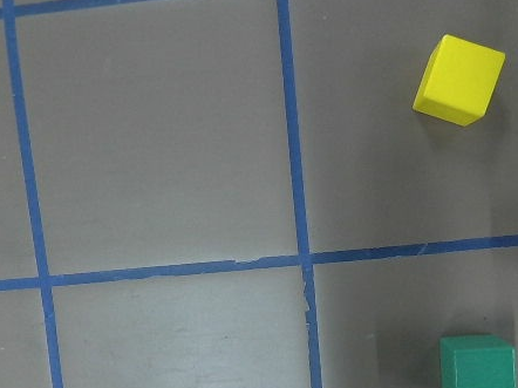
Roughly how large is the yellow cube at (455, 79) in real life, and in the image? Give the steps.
Physical span ≈ 5.4 cm
Edge pixels: (425, 69), (493, 93)
Span in the image = √((493 - 425)² + (93 - 69)²) = 72 px
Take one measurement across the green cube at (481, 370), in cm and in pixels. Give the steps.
Physical span ≈ 6.0 cm
Edge pixels: (442, 373), (516, 369)
Span in the image = √((516 - 442)² + (373 - 369)²) = 74 px
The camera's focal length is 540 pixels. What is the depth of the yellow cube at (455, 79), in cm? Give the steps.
Depth = focal length × physical span / span in the image = 540 × 5.4 / 72 = 40.5 cm
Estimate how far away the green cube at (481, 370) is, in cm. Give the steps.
Depth = focal length × physical span / span in the image = 540 × 6.0 / 74 = 43.8 cm
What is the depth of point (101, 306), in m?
0.496
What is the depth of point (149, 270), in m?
0.490
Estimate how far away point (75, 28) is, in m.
0.470
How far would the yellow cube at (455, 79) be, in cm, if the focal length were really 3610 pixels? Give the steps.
Depth = focal length × physical span / span in the image = 3610 × 5.4 / 72 = 270.8 cm
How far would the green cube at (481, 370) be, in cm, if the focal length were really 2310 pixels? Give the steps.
Depth = focal length × physical span / span in the image = 2310 × 6.0 / 74 = 187.3 cm
